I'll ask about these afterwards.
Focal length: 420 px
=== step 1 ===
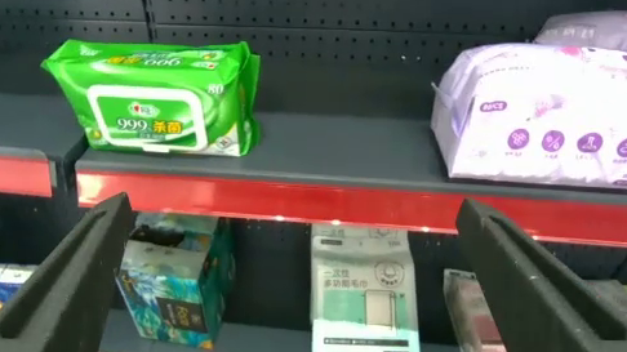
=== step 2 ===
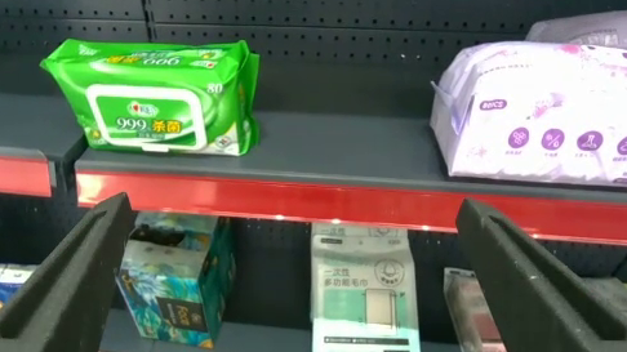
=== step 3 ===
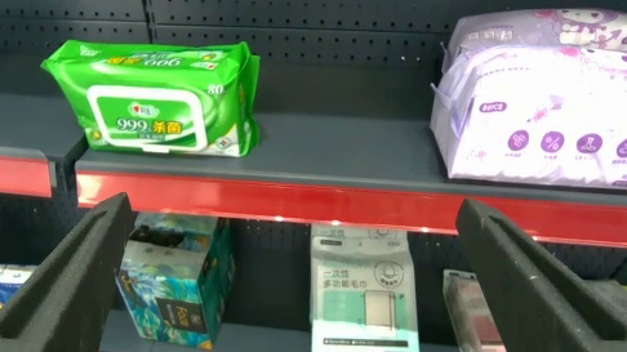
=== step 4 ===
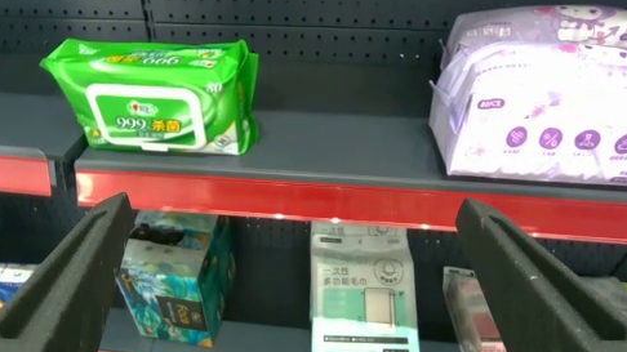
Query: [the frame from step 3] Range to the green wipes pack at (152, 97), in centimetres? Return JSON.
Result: {"estimate_cm": 39.8}
